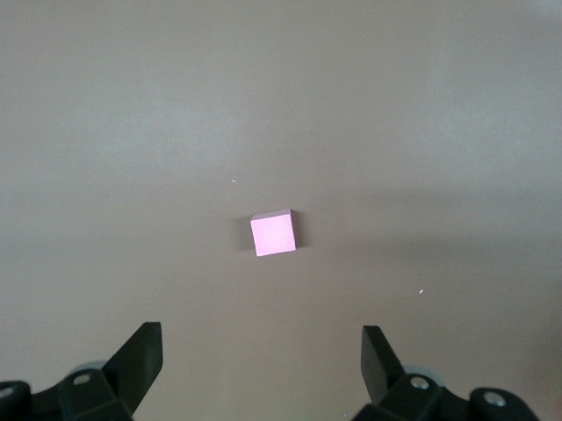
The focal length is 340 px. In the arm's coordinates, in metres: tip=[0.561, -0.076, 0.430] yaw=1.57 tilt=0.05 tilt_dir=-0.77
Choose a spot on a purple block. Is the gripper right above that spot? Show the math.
Purple block: at (272, 228)
Where the gripper would land: (285, 223)
Gap right in the picture ≈ -0.022 m
Gap up in the picture ≈ -0.007 m
Picture right, in the arm's axes = (cos(yaw), sin(yaw)) = (cos(1.57), sin(1.57)) = (0.001, 1.000)
Picture up, in the arm's axes = (-sin(yaw), cos(yaw)) = (-1.000, 0.001)
Move = gap right × picture right + gap up × picture up = -0.022 × (0.001, 1.000) + (-0.007) × (-1.000, 0.001) = (0.007, -0.022) m
Goal = tip + move = (0.561, -0.076) + (0.007, -0.022) = (0.568, -0.098) m
Distance to move = √(0.007² + (-0.022)²) = 0.023 m
Lined up (within 0.02 m)? 0.023 ≥ 0.02, so no
